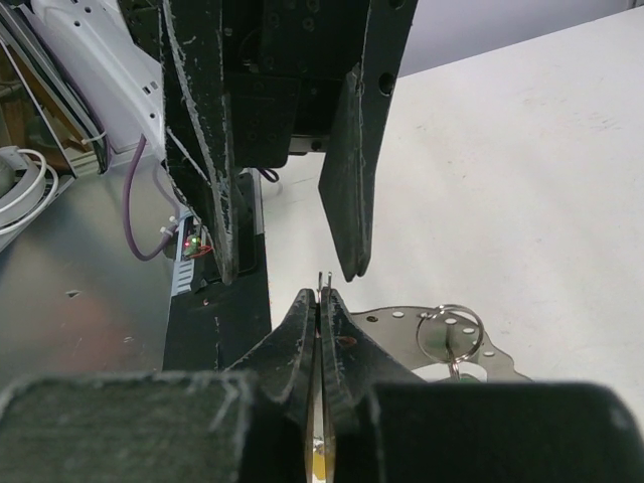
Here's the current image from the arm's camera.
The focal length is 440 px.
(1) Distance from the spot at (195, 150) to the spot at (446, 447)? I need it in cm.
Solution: It's about 18.2 centimeters.
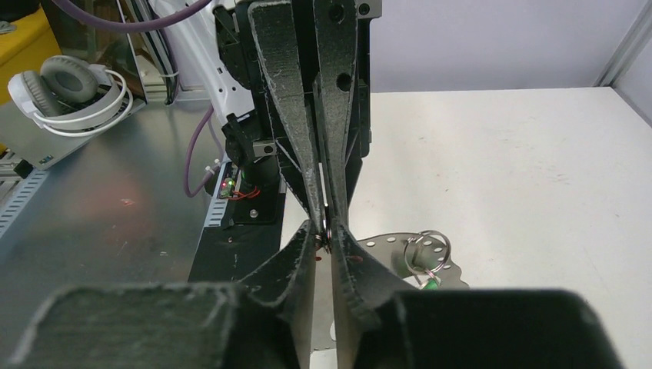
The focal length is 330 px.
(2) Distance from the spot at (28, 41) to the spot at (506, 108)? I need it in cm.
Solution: It's about 110.0 centimeters.
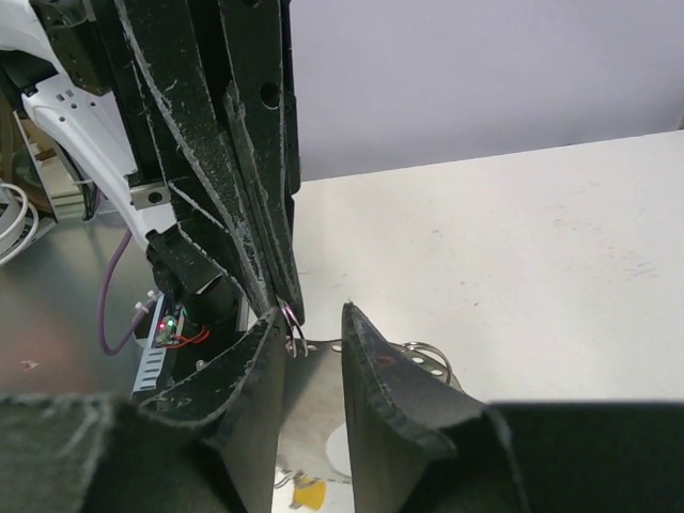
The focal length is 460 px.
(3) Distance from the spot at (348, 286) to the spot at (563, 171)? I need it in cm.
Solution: It's about 38.0 centimeters.
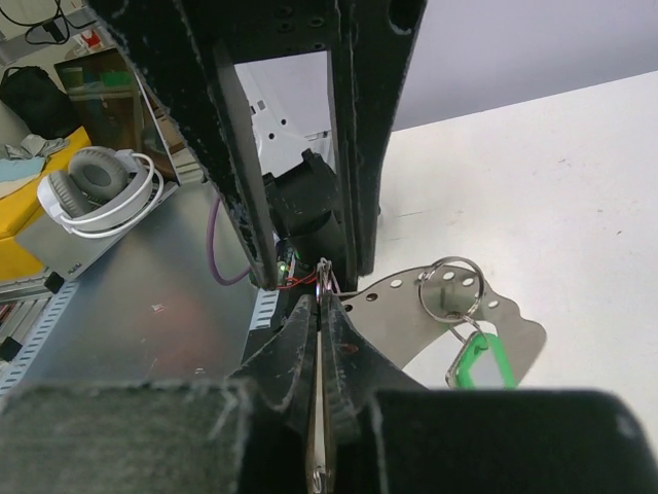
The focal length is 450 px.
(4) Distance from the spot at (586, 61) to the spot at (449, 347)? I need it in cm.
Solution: It's about 55.7 centimeters.
